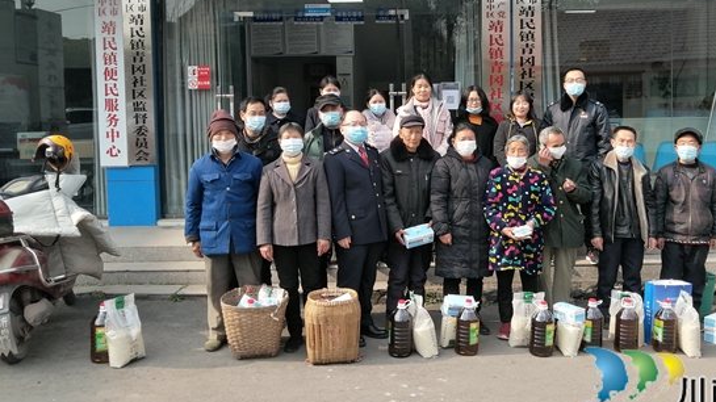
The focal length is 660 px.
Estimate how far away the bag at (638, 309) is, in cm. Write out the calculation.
Opposite edges: (638, 294), (638, 346)
Actual size ≈ 36.9 cm
Size in pixels = 346 - 294 = 52 px
Depth = focal length × actual size / size in pixels = 660 × 36.9 / 52 = 468.3 cm
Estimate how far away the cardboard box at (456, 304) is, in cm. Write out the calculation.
Opposite edges: (442, 301), (475, 305)
Actual size ≈ 23.0 cm
Size in pixels = √((475 - 442)² + (305 - 301)²) = 33 px
Depth = focal length × actual size / size in pixels = 660 × 23.0 / 33 = 460.0 cm
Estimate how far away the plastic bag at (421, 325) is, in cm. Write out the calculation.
Opposite edges: (417, 294), (428, 358)
Actual size ≈ 44.1 cm
Size in pixels = √((428 - 417)² + (358 - 294)²) = 65 px
Depth = focal length × actual size / size in pixels = 660 × 44.1 / 65 = 447.8 cm
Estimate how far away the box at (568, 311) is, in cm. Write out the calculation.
Opposite edges: (552, 310), (585, 316)
Actual size ≈ 22.0 cm
Size in pixels = √((585 - 552)² + (316 - 310)²) = 34 px
Depth = focal length × actual size / size in pixels = 660 × 22.0 / 34 = 427.1 cm
